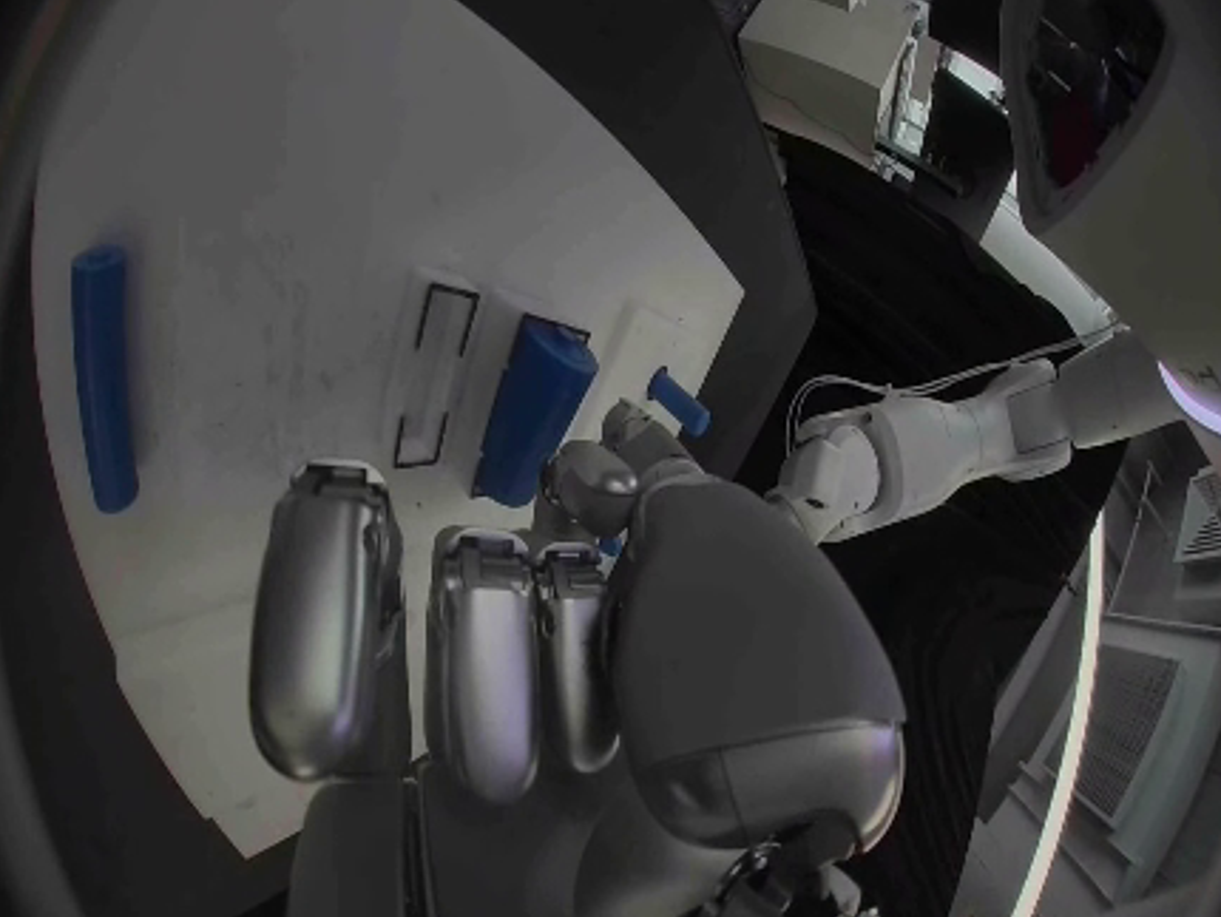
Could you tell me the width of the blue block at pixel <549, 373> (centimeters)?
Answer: 3cm
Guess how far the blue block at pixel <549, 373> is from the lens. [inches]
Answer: 5in
